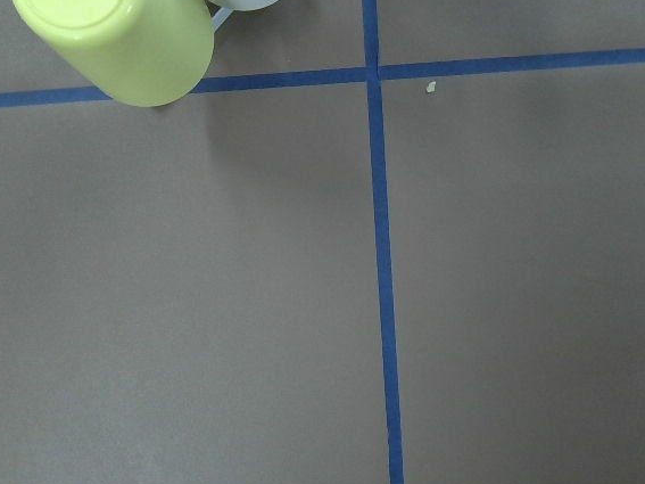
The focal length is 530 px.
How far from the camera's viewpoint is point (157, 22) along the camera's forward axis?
0.229 meters

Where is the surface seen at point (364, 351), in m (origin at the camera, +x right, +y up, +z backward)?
(0.030, -0.078, -0.375)

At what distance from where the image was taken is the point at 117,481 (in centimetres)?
38.8

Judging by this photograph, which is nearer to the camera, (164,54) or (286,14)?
(164,54)

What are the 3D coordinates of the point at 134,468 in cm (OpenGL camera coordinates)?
(-13.7, -16.5, -38.7)

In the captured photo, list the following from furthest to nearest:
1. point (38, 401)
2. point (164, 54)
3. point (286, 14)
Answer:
point (38, 401), point (286, 14), point (164, 54)

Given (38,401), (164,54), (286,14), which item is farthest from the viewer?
(38,401)

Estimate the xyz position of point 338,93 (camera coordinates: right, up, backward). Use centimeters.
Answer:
(1.1, 10.2, -36.5)

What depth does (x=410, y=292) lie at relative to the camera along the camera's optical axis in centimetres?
37.1

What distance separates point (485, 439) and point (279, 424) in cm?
14.8

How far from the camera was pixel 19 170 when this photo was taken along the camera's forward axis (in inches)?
14.89

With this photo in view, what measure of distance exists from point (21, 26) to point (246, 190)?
0.632 ft

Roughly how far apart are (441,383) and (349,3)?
0.271m

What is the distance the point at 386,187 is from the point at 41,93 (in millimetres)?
249

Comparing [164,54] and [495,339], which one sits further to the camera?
[495,339]

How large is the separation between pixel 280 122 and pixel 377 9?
3.96 inches

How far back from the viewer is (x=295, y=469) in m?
0.382

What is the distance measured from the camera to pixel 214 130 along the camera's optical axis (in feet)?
1.215

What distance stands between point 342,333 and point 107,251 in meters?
0.176

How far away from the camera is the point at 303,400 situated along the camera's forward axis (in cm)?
37.9

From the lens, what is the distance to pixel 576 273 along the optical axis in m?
0.365

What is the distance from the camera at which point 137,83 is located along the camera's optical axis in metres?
0.261

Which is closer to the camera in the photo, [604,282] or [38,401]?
[604,282]
